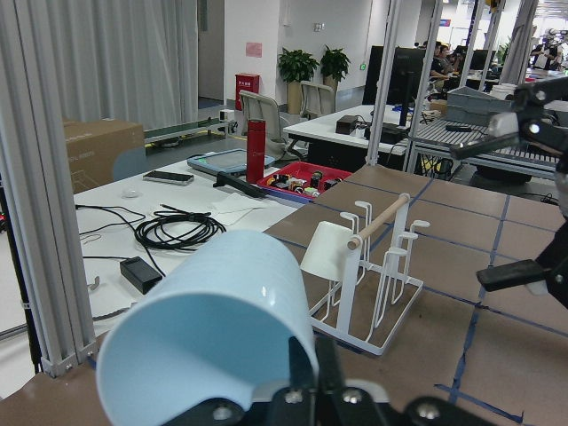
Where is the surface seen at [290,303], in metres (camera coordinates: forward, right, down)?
(0.147, 0.002, 0.032)

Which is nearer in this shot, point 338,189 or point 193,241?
point 193,241

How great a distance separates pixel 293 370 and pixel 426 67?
1.968 metres

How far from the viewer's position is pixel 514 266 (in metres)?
0.280

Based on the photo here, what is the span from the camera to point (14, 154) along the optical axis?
0.412 m

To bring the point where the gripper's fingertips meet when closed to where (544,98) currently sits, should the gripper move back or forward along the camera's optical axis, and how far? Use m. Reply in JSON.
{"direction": "forward", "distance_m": 0.075}

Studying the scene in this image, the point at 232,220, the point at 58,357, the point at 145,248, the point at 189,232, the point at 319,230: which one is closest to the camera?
the point at 58,357

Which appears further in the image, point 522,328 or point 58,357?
point 522,328

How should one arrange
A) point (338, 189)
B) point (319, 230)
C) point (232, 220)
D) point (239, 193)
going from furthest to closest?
point (239, 193)
point (338, 189)
point (232, 220)
point (319, 230)

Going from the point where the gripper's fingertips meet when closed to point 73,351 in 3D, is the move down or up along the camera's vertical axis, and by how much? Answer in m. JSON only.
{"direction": "down", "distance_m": 0.122}

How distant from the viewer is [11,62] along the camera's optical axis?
0.388m

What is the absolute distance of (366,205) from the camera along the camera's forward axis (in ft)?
2.452

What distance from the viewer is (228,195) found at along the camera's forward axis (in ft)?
4.413

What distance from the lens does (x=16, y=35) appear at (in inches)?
15.17

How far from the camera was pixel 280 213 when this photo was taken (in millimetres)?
1243

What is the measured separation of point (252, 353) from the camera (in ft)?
0.610

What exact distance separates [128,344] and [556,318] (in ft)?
2.650

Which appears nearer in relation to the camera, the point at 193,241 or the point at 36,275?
the point at 36,275

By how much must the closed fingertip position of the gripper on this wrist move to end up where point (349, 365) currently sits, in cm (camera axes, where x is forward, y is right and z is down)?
(43.7, 7.9, 16.1)

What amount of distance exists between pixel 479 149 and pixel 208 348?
191mm

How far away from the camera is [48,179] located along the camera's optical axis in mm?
449

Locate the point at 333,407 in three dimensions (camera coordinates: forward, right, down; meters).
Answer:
(0.113, 0.013, 0.053)

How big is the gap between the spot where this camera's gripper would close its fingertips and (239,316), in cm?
5.1

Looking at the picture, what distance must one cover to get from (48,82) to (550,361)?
773 millimetres

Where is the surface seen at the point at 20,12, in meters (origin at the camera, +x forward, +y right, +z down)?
(0.384, -0.249, -0.190)

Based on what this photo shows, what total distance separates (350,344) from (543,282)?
0.404m

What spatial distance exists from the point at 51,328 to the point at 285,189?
939mm
